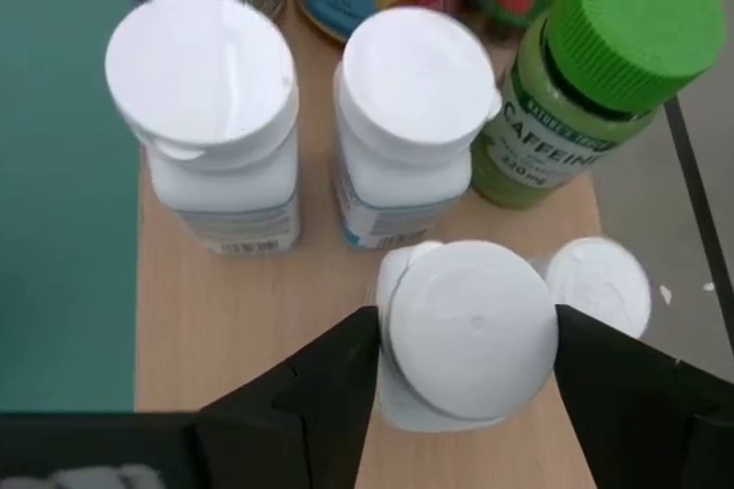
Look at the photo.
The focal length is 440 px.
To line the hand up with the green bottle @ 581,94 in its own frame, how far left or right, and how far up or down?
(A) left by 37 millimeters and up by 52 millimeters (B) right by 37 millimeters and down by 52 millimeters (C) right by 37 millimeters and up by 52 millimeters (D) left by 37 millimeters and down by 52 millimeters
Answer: (C) right by 37 millimeters and up by 52 millimeters
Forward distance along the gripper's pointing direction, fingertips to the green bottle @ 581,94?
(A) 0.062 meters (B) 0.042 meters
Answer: (B) 0.042 meters
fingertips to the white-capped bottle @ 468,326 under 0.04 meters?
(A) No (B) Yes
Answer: (B) Yes
